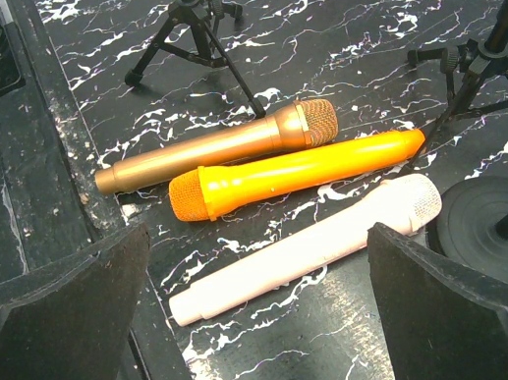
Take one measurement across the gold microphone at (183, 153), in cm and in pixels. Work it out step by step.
True span ~ 23.1 cm
Edges: (96, 175), (335, 116)
Span in the image = sqrt((335 - 96)**2 + (175 - 116)**2) = 246 px
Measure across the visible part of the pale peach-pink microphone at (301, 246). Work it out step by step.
True span ~ 23.0 cm
Edges: (170, 302), (436, 190)
Span in the image = sqrt((436 - 170)**2 + (302 - 190)**2) = 289 px
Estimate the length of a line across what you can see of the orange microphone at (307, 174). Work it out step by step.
True span ~ 21.8 cm
Edges: (171, 199), (411, 156)
Span in the image = sqrt((411 - 171)**2 + (199 - 156)**2) = 244 px
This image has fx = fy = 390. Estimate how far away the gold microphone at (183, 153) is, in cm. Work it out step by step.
Distance from the camera = focal length * true span / span in the image = 390 * 23.1 / 246 = 36.6 cm
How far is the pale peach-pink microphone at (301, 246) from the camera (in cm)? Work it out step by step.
Distance from the camera = focal length * true span / span in the image = 390 * 23.0 / 289 = 31.0 cm
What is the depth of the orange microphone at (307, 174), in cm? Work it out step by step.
Distance from the camera = focal length * true span / span in the image = 390 * 21.8 / 244 = 34.8 cm
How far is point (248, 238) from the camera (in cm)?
34.9
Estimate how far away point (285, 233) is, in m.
0.347
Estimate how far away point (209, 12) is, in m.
0.373
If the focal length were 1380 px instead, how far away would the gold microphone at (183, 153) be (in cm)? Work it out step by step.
Distance from the camera = focal length * true span / span in the image = 1380 * 23.1 / 246 = 129.6 cm
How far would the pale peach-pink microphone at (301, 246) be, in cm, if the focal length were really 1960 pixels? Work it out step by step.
Distance from the camera = focal length * true span / span in the image = 1960 * 23.0 / 289 = 156.0 cm
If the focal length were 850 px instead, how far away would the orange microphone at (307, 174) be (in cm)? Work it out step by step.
Distance from the camera = focal length * true span / span in the image = 850 * 21.8 / 244 = 75.9 cm
